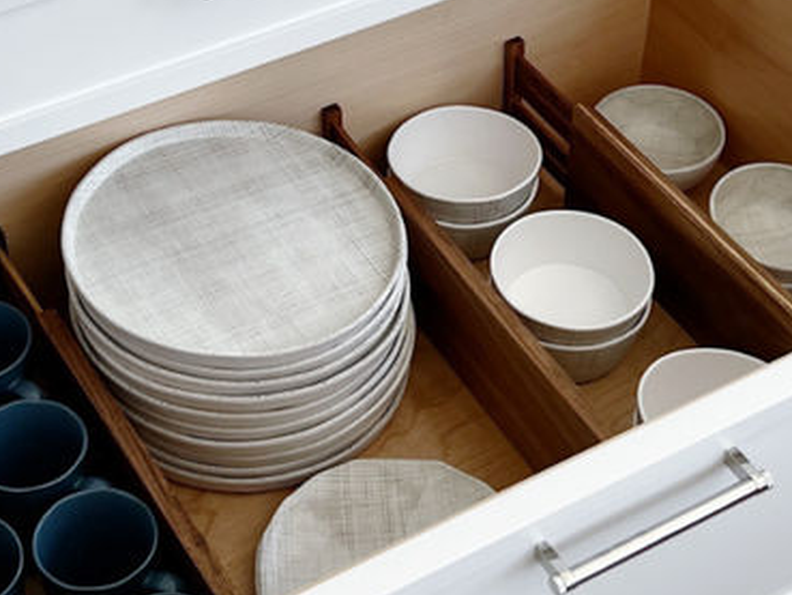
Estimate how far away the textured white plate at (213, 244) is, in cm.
127.7
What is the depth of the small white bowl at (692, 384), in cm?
127.9
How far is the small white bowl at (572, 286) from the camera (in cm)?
136.4
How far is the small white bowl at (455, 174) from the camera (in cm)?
145.2
